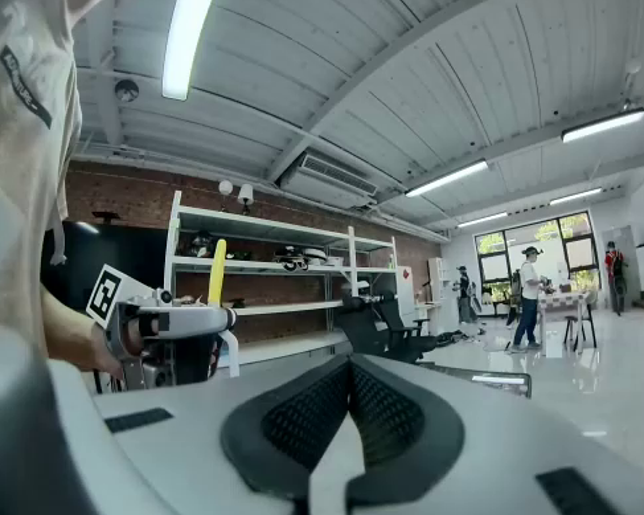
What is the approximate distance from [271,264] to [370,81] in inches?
71.93

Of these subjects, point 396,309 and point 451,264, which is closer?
point 396,309

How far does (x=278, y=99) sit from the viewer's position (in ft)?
5.507

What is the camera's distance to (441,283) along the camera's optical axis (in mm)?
4941

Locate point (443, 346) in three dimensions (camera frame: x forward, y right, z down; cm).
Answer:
(304.6, 218.1, 165.3)

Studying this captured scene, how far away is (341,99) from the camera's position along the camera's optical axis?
4.773 feet

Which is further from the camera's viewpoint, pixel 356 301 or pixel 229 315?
pixel 356 301

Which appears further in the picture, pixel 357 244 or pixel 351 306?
pixel 357 244

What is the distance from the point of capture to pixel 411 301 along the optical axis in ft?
10.862

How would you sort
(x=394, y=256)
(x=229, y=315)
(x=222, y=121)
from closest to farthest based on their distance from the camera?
1. (x=229, y=315)
2. (x=222, y=121)
3. (x=394, y=256)

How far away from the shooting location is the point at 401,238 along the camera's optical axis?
457.9 centimetres

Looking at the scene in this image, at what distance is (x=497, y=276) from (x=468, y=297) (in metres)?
1.457

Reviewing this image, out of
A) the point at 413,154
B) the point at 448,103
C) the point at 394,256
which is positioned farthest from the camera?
the point at 394,256

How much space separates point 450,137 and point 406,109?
78.8cm

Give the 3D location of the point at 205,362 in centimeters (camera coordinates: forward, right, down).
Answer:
(22.3, -15.0, 13.0)

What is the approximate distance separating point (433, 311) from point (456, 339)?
38.42 inches

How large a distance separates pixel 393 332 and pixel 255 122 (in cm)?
288.9

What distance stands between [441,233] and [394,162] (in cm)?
449.2

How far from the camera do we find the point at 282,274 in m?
2.695

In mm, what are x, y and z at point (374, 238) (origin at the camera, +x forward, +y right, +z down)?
(3977, 1080, -385)

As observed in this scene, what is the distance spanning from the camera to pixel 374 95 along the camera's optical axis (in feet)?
5.184

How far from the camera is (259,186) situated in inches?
101.84

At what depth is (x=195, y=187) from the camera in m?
2.209
